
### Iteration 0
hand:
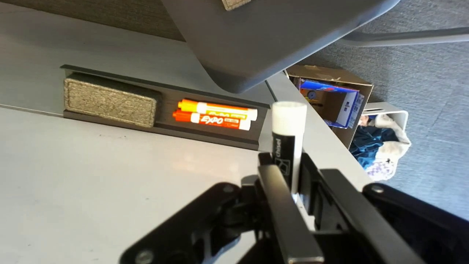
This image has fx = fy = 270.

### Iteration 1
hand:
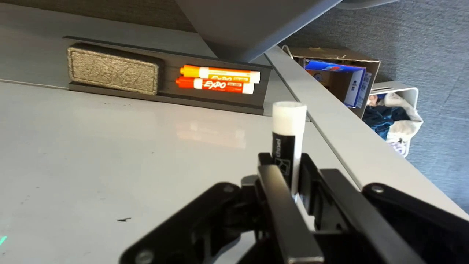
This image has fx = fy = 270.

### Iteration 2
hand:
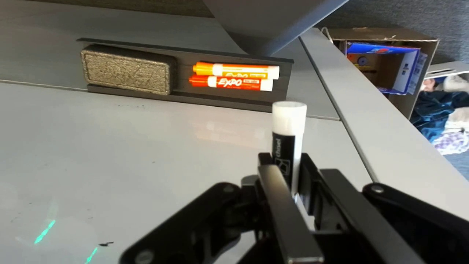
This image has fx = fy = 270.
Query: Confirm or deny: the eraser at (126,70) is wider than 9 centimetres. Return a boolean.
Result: False
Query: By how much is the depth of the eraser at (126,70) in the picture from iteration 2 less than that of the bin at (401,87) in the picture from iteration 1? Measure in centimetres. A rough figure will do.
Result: 93 centimetres
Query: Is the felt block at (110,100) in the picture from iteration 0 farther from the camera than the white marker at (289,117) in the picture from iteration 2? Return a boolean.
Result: True
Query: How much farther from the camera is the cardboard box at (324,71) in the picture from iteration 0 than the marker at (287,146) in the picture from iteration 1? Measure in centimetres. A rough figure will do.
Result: 107 centimetres
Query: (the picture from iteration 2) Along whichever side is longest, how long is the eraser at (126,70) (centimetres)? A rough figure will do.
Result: 13 centimetres
